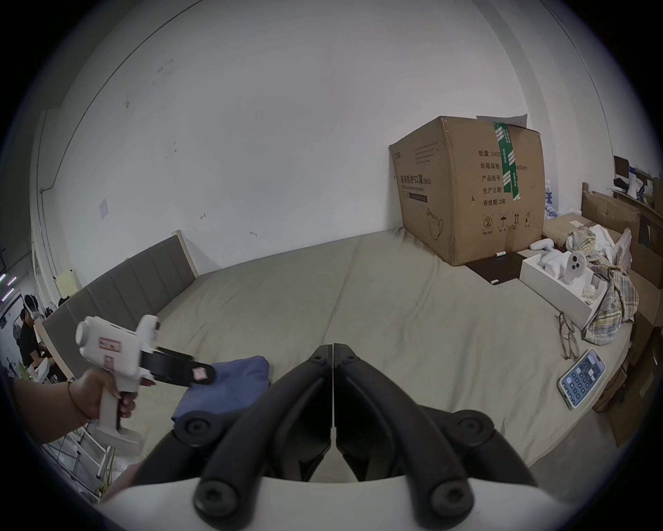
Q1. Can you tell how far point column 366, row 382 is from the camera? No need to be exact. Use a full sentence.
A1. Looking through the camera, point column 366, row 382 is about 3 in away.

Q2. How far away from the viewer does point column 264, row 128 sit? No need to be exact. Use a full sentence.
A2. From where the picture was taken, point column 264, row 128 is about 36 in away.

Q3. Straight-line distance, point column 366, row 382 to point column 301, row 270? No need to be exact. Use a full sentence.
A3. Measured in 3D, the distance from point column 366, row 382 to point column 301, row 270 is 32 in.

Q4. How far away does point column 187, row 255 sit from the point where this was shot? No need to be exact. Tell me briefly.
A4. Point column 187, row 255 is at a depth of 48 in.

Q5. How far apart, point to point, are point column 204, row 141 and point column 218, row 213? No need to be exact. Use a full sentence.
A5. The direct distance between point column 204, row 141 and point column 218, row 213 works out to 20 in.

Q6. How far apart, point to point, are point column 187, row 255 and point column 330, row 118? No need to be exact. Use a full sentence.
A6. Measured point to point, point column 187, row 255 and point column 330, row 118 are 53 in apart.

Q7. Depth to point column 330, row 118, please. No need to be exact. Use a full sentence.
A7. In camera coordinates, point column 330, row 118 has a depth of 36 in.

